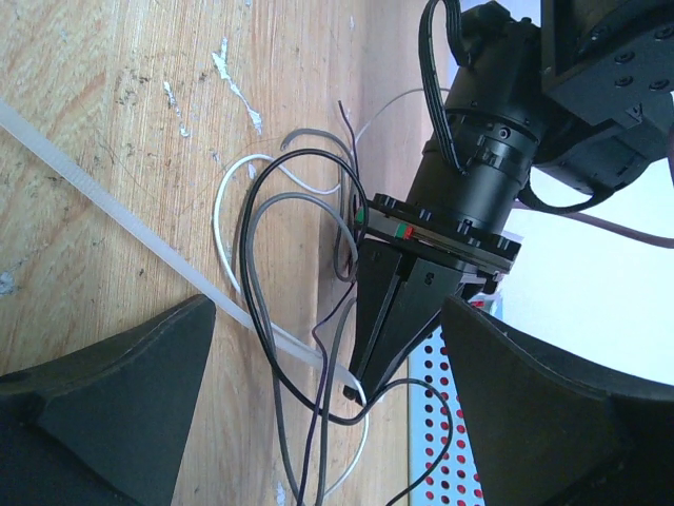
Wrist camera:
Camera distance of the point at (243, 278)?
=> Roughly 17.4 cm.
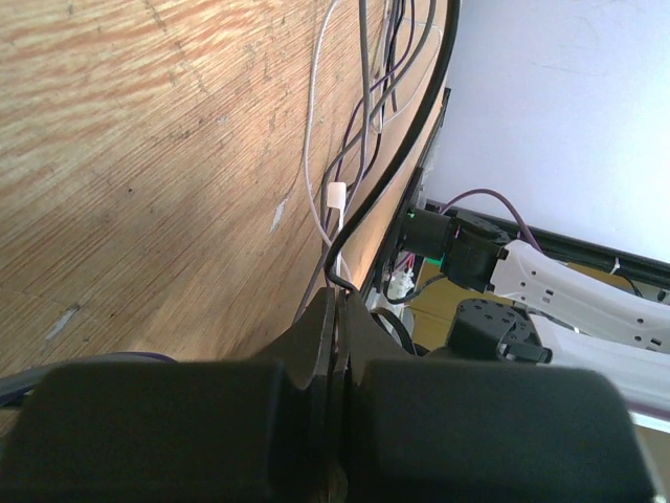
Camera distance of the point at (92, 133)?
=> Roughly 8.3 cm.
